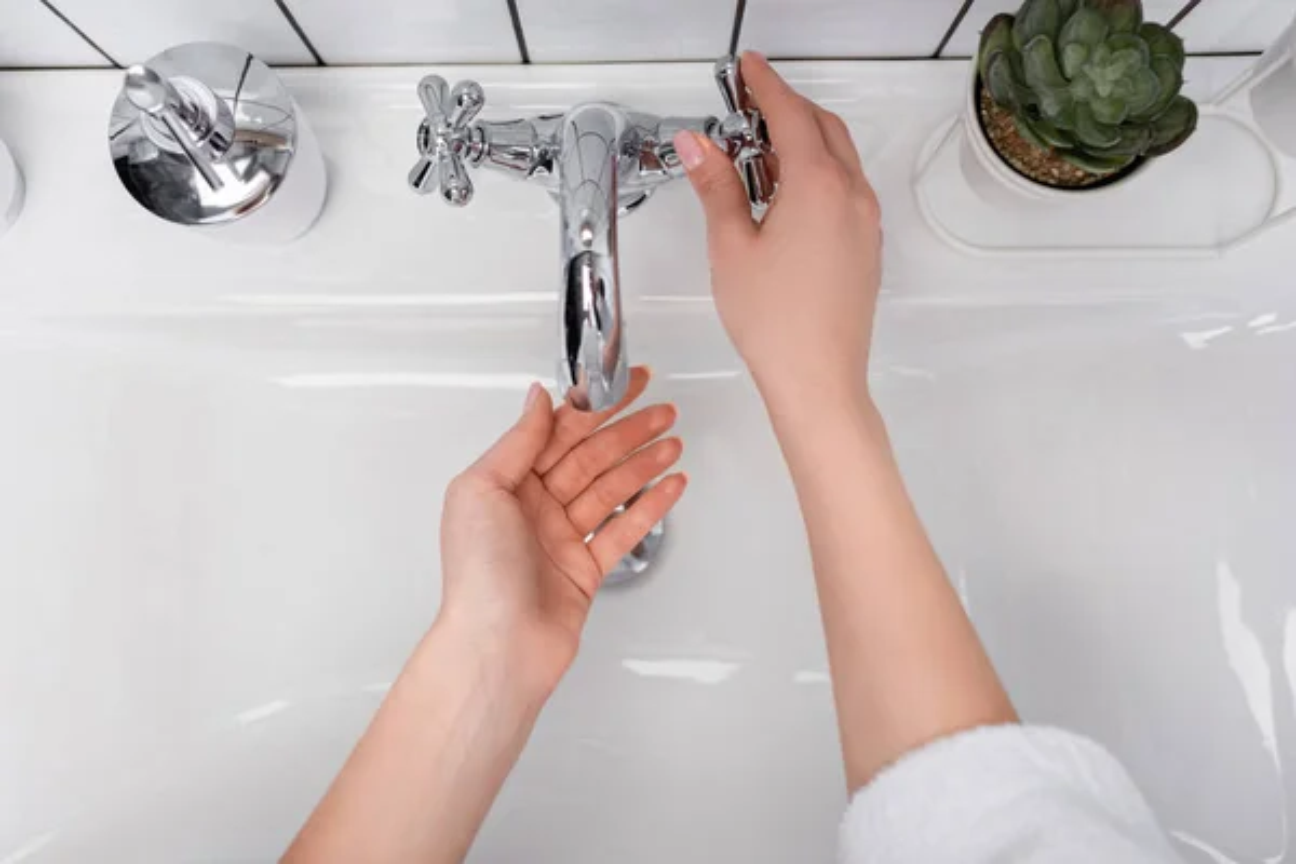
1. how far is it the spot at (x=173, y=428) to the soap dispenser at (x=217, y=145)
~18.7 cm
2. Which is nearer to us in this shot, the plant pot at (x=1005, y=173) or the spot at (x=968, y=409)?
the plant pot at (x=1005, y=173)
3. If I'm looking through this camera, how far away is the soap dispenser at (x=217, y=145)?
~54.2 cm
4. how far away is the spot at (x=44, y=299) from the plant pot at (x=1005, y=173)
~49.4 cm
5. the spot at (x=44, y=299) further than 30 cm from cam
yes
